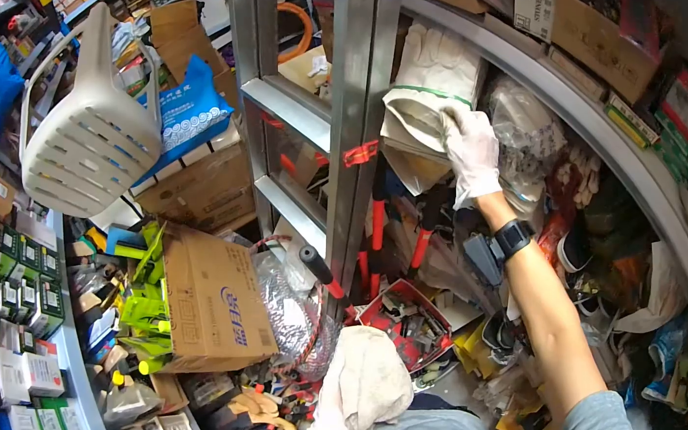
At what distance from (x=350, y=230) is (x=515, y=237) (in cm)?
44.3

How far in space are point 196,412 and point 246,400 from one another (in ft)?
0.67

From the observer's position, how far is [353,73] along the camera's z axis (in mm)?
403

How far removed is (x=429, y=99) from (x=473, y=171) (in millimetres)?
140

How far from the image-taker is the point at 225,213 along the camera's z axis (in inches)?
39.30

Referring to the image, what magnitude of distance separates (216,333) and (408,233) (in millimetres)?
763

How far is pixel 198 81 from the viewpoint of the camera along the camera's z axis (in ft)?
2.35

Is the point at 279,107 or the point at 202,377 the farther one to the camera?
the point at 202,377

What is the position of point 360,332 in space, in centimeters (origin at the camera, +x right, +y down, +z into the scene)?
(2.7, 16.8, 41.0)

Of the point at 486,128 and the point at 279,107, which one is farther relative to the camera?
the point at 279,107

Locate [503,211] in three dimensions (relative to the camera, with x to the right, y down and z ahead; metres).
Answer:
(0.203, -0.008, 0.346)

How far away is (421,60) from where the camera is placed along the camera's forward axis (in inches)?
17.72

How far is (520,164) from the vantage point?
0.45 m

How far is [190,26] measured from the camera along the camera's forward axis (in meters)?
1.36

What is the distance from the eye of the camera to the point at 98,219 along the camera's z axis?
0.76 m

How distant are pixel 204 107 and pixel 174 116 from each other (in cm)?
8.9

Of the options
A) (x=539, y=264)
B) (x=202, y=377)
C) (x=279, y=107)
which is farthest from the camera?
(x=202, y=377)

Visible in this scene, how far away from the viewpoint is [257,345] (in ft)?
2.71

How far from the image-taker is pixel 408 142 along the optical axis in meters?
0.47

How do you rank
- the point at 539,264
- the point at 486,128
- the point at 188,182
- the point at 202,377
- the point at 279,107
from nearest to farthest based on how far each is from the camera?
the point at 539,264 → the point at 486,128 → the point at 279,107 → the point at 188,182 → the point at 202,377

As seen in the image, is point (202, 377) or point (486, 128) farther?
point (202, 377)

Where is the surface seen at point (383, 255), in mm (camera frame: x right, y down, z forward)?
(165, 163, 1227)

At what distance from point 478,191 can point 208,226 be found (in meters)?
0.93
